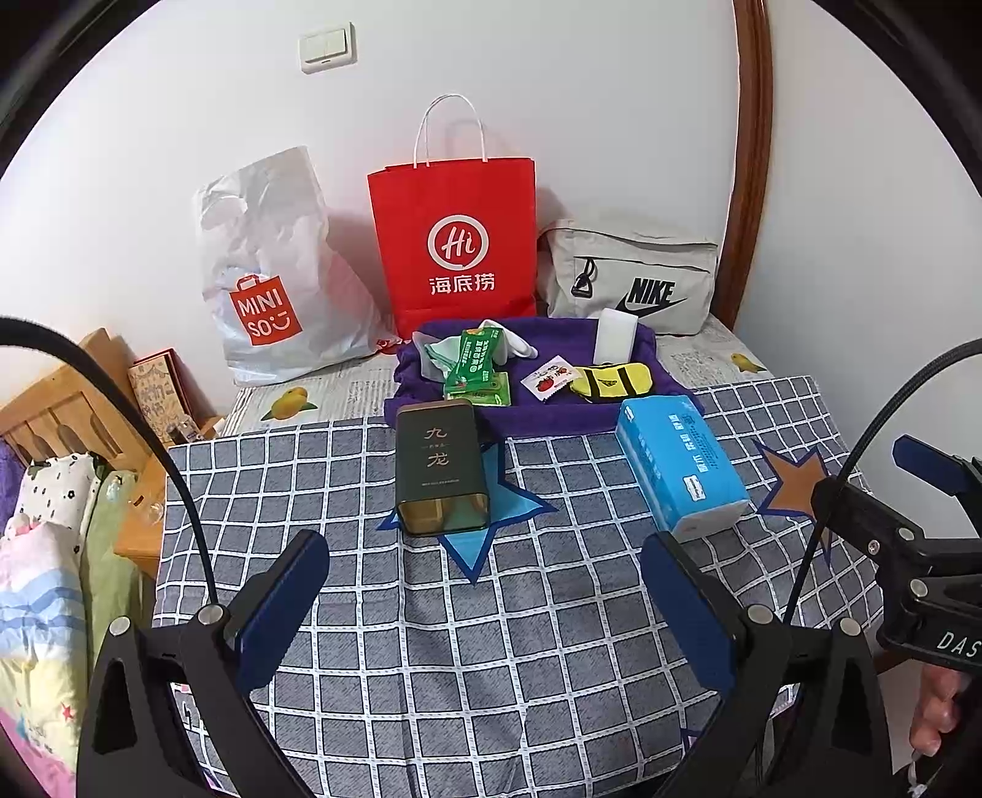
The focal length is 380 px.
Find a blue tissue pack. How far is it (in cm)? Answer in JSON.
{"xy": [678, 469], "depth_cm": 31.7}
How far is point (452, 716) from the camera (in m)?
0.220
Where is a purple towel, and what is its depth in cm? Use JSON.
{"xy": [541, 411], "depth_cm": 40.7}
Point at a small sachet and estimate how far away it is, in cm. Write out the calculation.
Position in the image: (548, 379)
Edge pixels: (530, 392), (570, 364)
Size in pixels = sqrt((570 - 530)^2 + (392 - 364)^2) = 49 px
Real size: about 6.4 cm
Distance = focal length * real size / size in pixels = 380 * 6.4 / 49 = 49.6 cm
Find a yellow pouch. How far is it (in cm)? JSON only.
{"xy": [610, 381], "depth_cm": 46.5}
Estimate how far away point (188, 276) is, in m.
0.529
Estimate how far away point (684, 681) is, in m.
0.225
